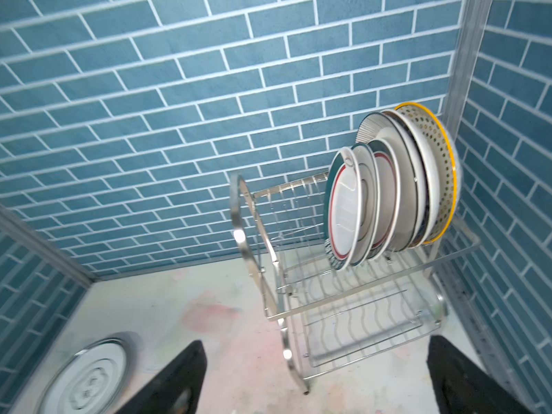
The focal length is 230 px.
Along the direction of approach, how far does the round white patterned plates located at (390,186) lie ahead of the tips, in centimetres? 23.5
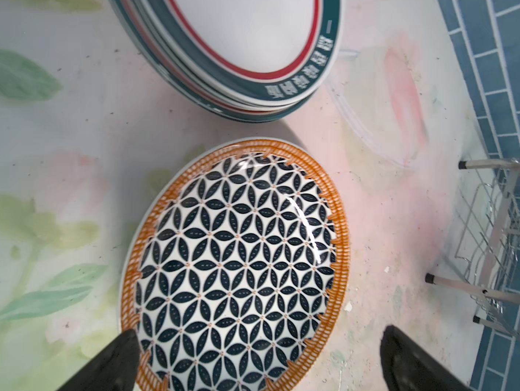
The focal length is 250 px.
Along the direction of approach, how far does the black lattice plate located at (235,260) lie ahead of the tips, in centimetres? 10.2
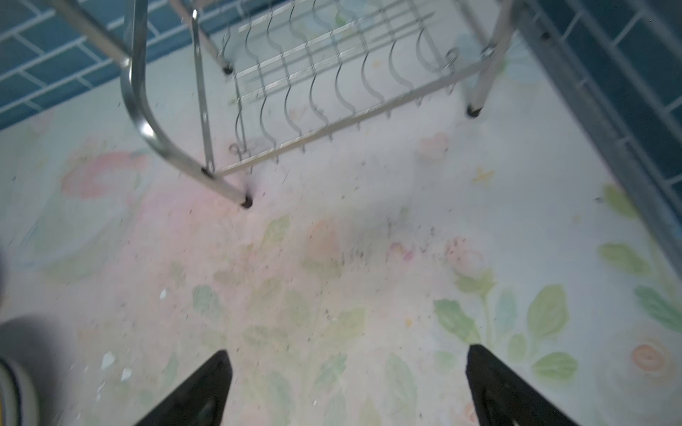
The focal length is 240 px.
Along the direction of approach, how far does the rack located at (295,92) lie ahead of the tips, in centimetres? 33.9
